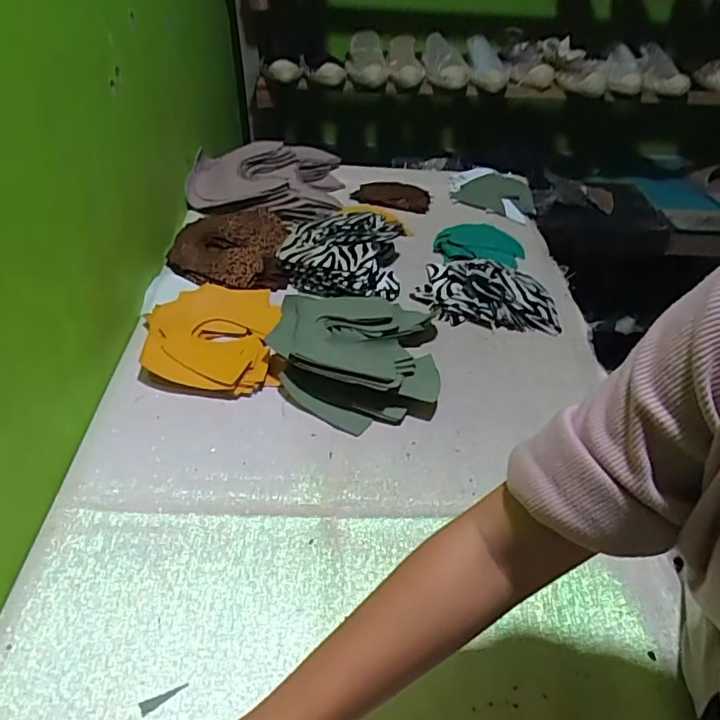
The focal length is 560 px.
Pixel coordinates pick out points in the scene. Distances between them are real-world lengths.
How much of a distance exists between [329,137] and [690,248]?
3.065ft

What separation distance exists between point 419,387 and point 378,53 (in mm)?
904

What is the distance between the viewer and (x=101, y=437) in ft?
1.967

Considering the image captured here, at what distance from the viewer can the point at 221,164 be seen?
38.98 inches

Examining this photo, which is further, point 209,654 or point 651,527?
point 209,654

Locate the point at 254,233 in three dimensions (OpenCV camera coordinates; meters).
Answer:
(-0.168, -0.199, 0.880)

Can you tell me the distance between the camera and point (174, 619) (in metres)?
0.480

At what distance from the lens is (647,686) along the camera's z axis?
0.452 metres

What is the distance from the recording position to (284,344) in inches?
25.30

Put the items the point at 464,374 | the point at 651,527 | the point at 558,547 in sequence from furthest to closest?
the point at 464,374
the point at 558,547
the point at 651,527

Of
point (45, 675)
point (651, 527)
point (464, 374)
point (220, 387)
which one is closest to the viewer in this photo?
point (651, 527)

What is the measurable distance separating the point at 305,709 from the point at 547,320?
0.613 metres

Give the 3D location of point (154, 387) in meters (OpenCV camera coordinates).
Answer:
(-0.244, 0.033, 0.659)

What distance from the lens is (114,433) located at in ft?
1.994

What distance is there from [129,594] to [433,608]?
0.296 m

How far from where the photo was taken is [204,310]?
0.739 metres

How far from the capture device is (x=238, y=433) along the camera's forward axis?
0.628 meters

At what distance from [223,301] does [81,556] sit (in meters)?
0.363

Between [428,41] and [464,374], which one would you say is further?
[428,41]

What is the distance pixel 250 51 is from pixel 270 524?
36.99 inches

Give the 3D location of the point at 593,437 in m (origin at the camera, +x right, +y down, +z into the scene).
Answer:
(0.126, 0.042, 0.301)

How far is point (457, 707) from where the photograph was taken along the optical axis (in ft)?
1.453

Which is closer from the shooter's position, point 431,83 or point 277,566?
point 277,566
